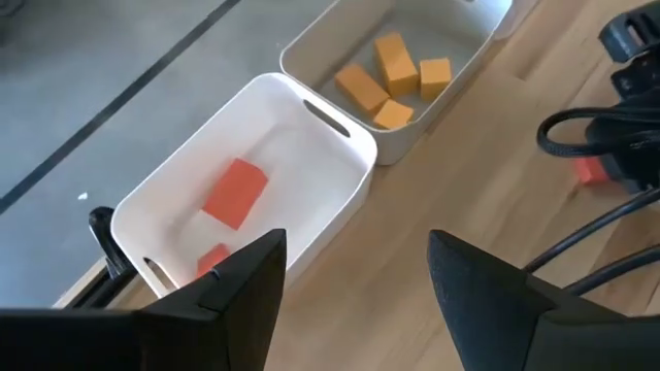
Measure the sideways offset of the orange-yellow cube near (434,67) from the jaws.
3.6 inches to the right
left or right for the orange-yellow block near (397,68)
right
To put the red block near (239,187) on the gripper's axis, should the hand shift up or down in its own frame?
down
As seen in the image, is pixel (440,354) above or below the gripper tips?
below
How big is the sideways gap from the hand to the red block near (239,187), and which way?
4.0 inches to the left
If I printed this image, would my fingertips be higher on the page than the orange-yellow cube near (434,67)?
no
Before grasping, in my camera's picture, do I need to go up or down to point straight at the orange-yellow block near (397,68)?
up
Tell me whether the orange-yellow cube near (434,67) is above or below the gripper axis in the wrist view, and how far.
2.2 inches up
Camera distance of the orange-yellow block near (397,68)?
13.5 inches
